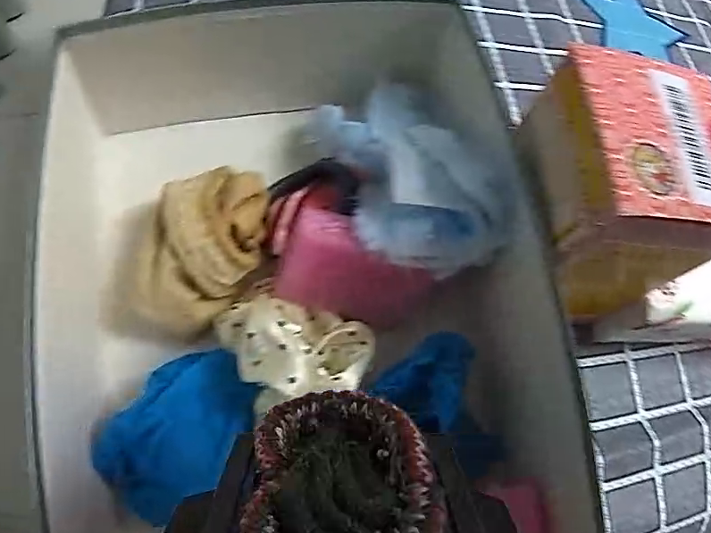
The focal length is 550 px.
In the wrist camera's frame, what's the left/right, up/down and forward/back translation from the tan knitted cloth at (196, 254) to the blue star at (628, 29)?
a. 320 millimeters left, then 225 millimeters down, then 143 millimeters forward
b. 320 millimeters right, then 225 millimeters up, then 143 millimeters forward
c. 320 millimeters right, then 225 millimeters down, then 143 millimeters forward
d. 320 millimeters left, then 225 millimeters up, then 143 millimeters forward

b. 320 millimeters right, then 225 millimeters up, then 143 millimeters forward

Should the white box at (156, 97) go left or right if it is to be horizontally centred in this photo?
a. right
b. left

a. right

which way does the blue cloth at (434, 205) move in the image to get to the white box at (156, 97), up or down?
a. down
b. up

b. up

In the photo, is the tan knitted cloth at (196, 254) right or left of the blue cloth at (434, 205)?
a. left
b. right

a. left

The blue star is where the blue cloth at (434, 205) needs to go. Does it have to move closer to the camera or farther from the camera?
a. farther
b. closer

a. farther

